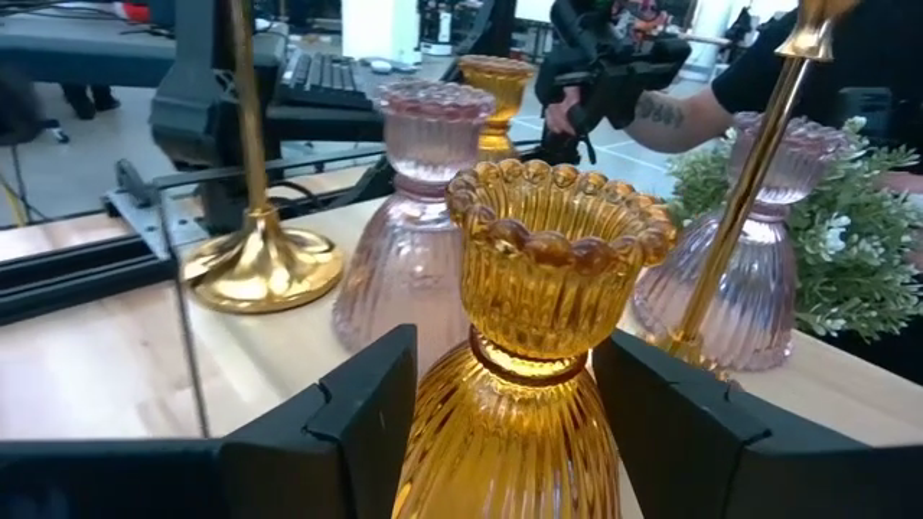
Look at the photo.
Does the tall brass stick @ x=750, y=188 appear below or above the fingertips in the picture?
above
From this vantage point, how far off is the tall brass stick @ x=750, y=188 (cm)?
11.6
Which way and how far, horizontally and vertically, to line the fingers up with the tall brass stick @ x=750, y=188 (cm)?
6.1 to the right and 3.4 up
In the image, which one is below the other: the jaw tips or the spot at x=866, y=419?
the spot at x=866, y=419
